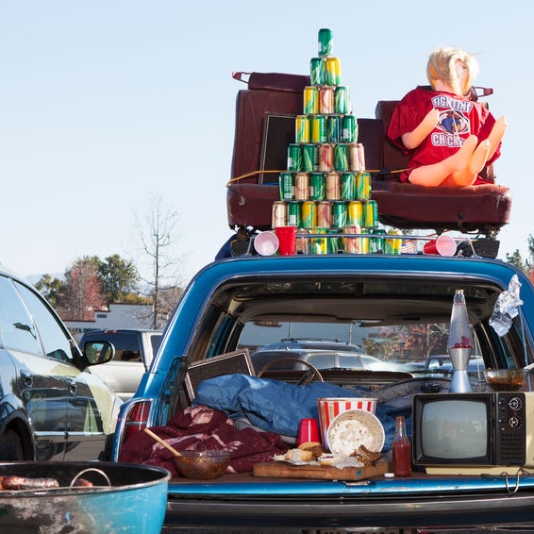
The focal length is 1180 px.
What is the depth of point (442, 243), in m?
5.680
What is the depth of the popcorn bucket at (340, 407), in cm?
525.4
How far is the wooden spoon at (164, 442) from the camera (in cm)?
485.5
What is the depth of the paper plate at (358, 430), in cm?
516.4
